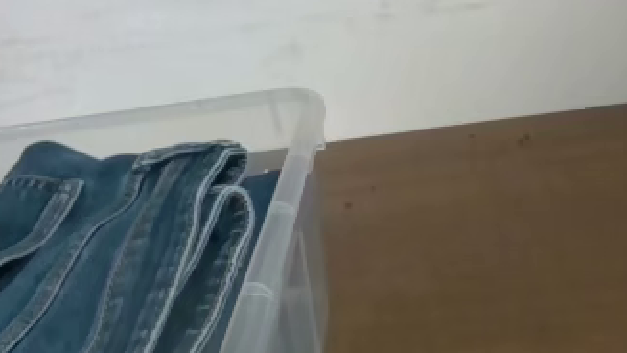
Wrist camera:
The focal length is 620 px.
In the comparison between the point at (x=66, y=246) and the point at (x=384, y=12), the closer to the camera is the point at (x=66, y=246).
The point at (x=6, y=282) and the point at (x=409, y=152) are 0.379 m apart.
The distance between the lens and the point at (x=428, y=258) is 0.427 m.
From where the picture was taken, the point at (x=6, y=282) is about 0.294 m away.
